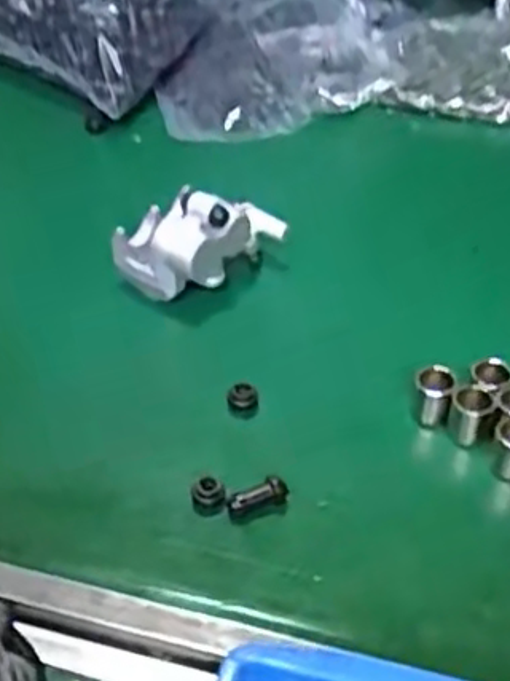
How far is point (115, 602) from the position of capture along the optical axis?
436 mm

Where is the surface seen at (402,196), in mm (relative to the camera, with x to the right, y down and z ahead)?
(118, -110, 766)

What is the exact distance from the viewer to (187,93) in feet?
2.80

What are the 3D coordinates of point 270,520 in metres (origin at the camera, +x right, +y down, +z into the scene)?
(0.008, 0.098, 0.487)

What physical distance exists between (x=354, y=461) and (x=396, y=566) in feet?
0.24

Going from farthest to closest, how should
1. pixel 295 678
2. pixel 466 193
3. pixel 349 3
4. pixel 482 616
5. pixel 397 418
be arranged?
1. pixel 349 3
2. pixel 466 193
3. pixel 397 418
4. pixel 482 616
5. pixel 295 678

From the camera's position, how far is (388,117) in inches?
32.43

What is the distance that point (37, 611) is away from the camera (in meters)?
0.43

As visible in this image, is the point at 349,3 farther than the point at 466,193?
Yes

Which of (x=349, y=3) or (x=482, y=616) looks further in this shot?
(x=349, y=3)

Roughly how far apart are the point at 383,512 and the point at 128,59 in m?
0.48

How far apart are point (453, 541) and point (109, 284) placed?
0.57 metres

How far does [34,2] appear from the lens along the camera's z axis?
838mm

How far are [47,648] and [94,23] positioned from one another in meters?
0.54

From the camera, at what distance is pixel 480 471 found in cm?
52.6

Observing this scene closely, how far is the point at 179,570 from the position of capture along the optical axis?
46.1 centimetres

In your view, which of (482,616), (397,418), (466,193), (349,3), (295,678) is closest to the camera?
(295,678)

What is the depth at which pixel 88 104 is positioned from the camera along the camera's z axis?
0.82m

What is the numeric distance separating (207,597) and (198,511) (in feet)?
0.18

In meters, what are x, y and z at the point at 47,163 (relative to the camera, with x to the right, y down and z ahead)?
(-0.194, -0.159, 0.901)

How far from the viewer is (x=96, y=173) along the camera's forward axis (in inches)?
33.52

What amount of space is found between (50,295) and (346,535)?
1.943 feet

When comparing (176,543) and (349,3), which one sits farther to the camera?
(349,3)
